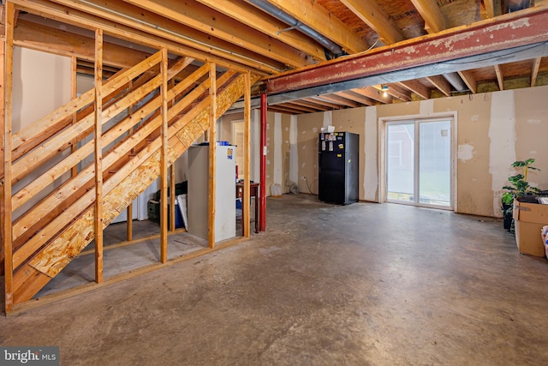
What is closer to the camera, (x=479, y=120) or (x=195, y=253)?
(x=195, y=253)

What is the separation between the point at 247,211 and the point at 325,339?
7.76 feet

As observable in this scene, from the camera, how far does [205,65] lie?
330cm

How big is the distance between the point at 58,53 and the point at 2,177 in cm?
145

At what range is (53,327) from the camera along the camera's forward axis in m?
1.88

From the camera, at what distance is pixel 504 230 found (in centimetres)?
427

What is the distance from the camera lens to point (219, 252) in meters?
3.36

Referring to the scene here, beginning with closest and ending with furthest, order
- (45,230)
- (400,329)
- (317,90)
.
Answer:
(400,329) → (45,230) → (317,90)

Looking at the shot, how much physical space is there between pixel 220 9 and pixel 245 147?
72.3 inches

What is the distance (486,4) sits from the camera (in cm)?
218

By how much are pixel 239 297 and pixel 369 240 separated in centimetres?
227

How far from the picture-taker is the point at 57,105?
296 cm

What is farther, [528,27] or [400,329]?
[528,27]

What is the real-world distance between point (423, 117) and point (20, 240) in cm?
691

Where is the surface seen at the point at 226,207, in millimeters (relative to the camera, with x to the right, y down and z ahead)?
(-670, 338, 3760)

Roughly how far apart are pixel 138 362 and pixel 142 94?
2397 millimetres

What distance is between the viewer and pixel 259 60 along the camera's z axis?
3561 mm

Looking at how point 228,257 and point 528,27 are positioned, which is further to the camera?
point 228,257

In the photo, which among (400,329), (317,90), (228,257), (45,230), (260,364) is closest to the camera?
(260,364)

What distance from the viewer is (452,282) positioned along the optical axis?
2.56 meters

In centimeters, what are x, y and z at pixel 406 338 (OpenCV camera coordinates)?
(89, 104, 179)

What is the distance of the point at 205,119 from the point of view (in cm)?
334

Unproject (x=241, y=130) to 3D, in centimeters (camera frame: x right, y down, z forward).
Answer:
(-96, -156, 795)
